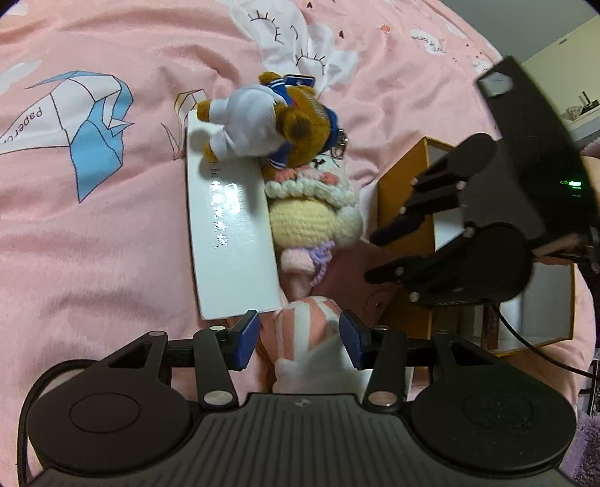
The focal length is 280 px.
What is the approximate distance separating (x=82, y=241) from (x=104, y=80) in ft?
0.366

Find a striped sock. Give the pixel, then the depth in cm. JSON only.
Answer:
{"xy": [306, 330], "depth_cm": 17.0}

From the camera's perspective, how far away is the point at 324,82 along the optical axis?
0.304m

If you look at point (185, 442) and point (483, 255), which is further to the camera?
point (483, 255)

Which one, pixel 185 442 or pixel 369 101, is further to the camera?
pixel 369 101

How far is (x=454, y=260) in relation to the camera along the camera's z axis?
16.9 cm

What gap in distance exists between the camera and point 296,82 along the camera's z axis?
218 millimetres

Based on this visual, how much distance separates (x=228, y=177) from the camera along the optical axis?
0.183 meters

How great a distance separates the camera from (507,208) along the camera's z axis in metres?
0.144

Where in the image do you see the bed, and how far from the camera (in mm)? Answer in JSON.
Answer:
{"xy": [94, 244], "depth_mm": 108}

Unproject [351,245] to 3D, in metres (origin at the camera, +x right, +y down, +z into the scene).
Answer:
(0.041, -0.008, 0.242)

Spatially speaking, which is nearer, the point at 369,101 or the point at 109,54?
the point at 109,54

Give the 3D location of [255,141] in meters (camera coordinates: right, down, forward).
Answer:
(-0.030, -0.069, 0.162)

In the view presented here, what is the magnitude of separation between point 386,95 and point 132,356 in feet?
1.318

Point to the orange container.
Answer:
[405,195]

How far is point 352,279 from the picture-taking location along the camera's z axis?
0.855 feet

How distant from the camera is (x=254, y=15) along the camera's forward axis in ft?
0.764

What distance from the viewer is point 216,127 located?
0.606ft

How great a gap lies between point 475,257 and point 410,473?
0.154 metres

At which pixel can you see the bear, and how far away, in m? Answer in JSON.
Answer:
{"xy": [270, 120], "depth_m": 0.152}

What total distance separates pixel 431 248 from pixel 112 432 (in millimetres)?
243
